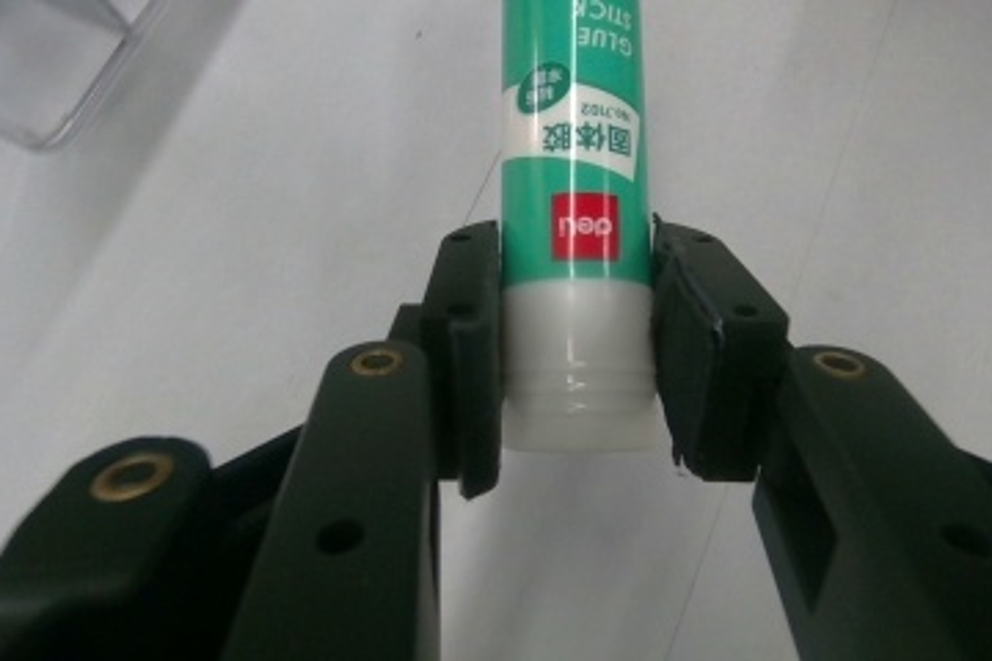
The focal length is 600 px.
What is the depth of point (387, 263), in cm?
16.3
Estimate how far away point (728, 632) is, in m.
0.148
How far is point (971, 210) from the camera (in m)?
0.175
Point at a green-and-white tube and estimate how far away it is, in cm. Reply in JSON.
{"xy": [577, 246], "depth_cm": 8.3}
